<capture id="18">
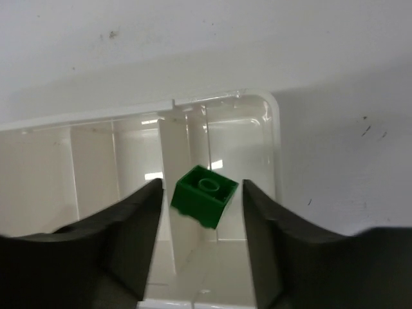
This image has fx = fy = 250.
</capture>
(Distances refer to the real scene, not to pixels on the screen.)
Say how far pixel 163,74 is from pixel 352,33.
Straight line: 0.180 metres.
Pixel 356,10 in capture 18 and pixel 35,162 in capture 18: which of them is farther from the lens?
Pixel 35,162 in capture 18.
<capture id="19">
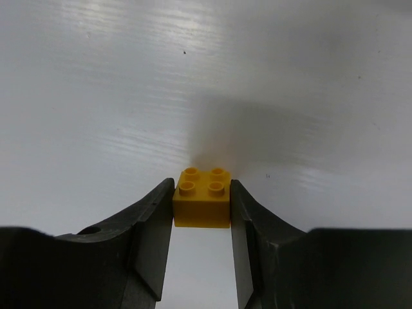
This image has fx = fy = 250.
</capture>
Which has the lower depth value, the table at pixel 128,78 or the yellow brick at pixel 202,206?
The yellow brick is nearer the lens.
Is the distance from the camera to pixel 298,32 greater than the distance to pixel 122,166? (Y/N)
N.
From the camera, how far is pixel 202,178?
Approximately 0.151 metres.
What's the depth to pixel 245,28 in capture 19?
The camera is 0.137 metres from pixel 245,28 in capture 19.
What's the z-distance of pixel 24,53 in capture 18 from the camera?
It's 0.305 metres away.
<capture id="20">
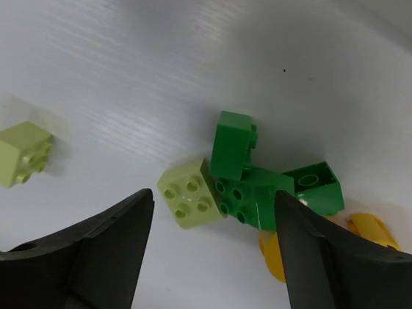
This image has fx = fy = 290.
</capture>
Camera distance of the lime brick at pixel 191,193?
Roughly 0.185 metres.
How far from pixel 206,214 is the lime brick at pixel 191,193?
0.020 metres
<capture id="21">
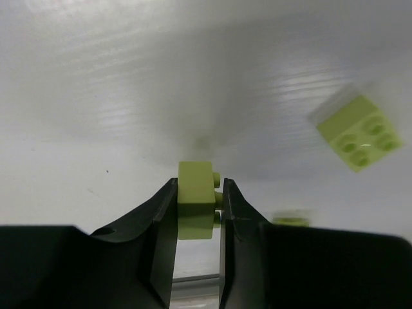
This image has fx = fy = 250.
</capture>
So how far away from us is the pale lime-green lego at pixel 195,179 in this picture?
Approximately 0.138 metres.
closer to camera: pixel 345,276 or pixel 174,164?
Pixel 345,276.
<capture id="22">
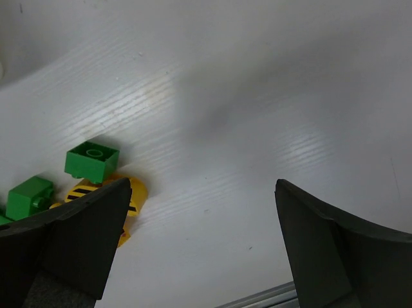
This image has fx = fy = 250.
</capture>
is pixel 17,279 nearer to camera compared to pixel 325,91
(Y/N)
Y.
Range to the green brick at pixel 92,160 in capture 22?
About 0.199 metres from the camera.
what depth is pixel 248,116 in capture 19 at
Roughly 0.157 metres from the viewpoint.
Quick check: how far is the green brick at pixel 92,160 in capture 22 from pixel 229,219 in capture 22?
approx 0.136 metres
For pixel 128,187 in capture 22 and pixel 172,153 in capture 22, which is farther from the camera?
Pixel 172,153 in capture 22, it's more distant.
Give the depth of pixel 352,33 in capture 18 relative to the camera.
It's about 0.217 metres away.
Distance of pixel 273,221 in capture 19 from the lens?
Maybe 0.085 metres.
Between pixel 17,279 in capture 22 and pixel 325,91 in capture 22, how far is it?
The distance is about 0.219 metres.
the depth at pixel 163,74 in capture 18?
0.262 metres from the camera.
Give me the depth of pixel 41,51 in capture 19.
Looks like 0.152 metres.
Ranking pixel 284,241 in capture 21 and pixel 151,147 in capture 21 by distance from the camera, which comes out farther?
Pixel 151,147 in capture 21 is deeper.
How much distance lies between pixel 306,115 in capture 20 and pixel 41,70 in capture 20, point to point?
My estimate is 0.170 metres.
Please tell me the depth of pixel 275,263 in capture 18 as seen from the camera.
That's 0.074 metres.
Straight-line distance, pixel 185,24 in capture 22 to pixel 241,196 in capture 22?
Roughly 0.156 metres in a straight line.
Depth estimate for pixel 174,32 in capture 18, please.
Roughly 0.256 metres from the viewpoint.
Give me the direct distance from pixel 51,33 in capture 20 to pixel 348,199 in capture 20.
About 0.220 metres, straight-line.
